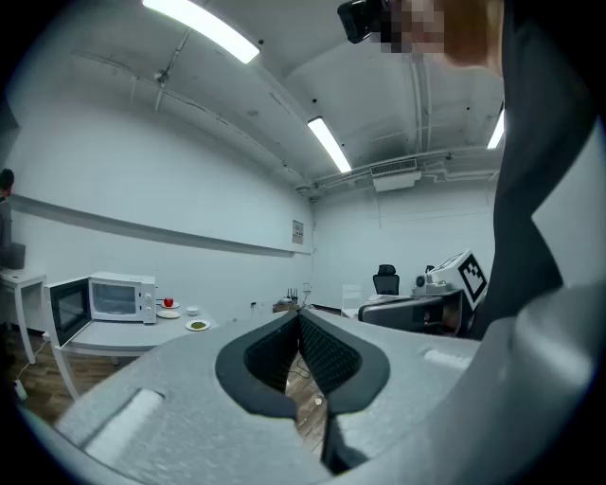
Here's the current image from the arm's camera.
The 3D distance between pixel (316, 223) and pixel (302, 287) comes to 1.82 metres.
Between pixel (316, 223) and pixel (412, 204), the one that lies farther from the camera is pixel (316, 223).
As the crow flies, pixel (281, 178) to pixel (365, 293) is 3.26 metres.
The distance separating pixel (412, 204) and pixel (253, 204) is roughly 3.40 metres.
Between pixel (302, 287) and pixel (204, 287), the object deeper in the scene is pixel (302, 287).
